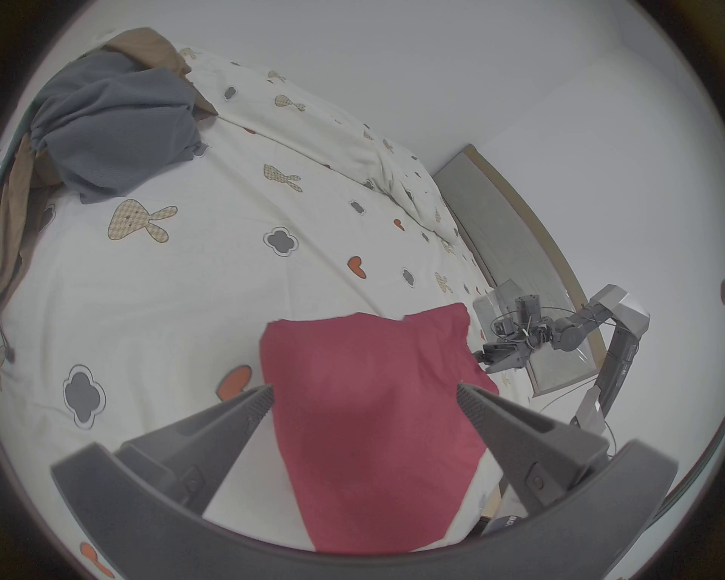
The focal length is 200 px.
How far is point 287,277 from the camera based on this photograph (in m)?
0.23

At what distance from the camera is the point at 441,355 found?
259mm

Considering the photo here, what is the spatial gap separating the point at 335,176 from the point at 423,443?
52.6 centimetres

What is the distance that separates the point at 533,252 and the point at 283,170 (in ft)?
3.51

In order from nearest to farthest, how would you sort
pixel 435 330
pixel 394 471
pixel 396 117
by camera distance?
pixel 394 471
pixel 435 330
pixel 396 117

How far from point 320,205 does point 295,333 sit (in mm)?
277

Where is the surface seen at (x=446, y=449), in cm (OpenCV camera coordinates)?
(8.7, 16.3, 15.9)

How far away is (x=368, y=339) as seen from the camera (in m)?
0.17

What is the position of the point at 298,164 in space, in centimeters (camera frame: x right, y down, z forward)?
(-14.1, -27.8, 36.8)

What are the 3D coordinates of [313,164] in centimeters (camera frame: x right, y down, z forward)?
(-11.7, -30.3, 40.7)

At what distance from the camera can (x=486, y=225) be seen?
0.94 meters

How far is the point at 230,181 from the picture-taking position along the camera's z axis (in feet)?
0.77

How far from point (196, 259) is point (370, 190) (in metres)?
0.48

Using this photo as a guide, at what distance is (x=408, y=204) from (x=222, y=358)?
0.61m

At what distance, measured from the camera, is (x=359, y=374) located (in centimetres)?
14.5

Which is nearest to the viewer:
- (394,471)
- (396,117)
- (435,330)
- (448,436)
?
(394,471)

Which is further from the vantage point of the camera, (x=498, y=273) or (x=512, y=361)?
(x=498, y=273)

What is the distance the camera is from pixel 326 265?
0.28 meters

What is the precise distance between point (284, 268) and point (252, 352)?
0.11m

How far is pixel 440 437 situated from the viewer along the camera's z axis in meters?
0.16

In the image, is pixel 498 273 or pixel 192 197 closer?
pixel 192 197

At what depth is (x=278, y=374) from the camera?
5.21 inches

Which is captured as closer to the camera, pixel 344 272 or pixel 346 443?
pixel 346 443
